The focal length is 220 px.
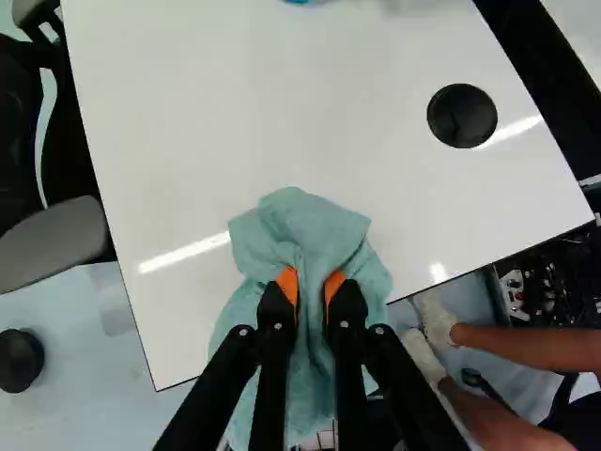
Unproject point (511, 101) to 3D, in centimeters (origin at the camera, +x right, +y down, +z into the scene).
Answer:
(26.6, -17.5, 28.9)

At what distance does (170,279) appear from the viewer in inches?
11.72

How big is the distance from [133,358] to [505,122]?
1.566 meters

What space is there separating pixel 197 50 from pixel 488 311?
51.75 inches

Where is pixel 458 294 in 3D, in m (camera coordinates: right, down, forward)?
(0.668, 0.267, 1.000)

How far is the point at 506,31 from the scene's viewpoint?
329 mm

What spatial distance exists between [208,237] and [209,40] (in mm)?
292

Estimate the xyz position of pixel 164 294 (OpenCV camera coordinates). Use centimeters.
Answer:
(-19.2, 7.9, 29.7)

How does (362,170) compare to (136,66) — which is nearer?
(362,170)

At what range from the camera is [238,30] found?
325mm

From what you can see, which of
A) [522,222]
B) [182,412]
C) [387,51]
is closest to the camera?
[182,412]

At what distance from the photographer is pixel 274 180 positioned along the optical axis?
300 millimetres

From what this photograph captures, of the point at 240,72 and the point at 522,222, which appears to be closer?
the point at 522,222

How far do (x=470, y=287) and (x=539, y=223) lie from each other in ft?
2.894

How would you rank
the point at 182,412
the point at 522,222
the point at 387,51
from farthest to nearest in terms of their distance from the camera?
the point at 387,51 > the point at 522,222 > the point at 182,412

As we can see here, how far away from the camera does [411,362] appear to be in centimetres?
10.5

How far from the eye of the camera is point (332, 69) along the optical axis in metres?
0.309

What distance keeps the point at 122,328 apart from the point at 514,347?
64.93 inches

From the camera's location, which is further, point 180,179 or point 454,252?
point 180,179

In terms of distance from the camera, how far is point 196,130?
314 mm

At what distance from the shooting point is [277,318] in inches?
4.90

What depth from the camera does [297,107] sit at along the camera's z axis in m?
0.308

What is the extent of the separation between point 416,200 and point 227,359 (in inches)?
10.67
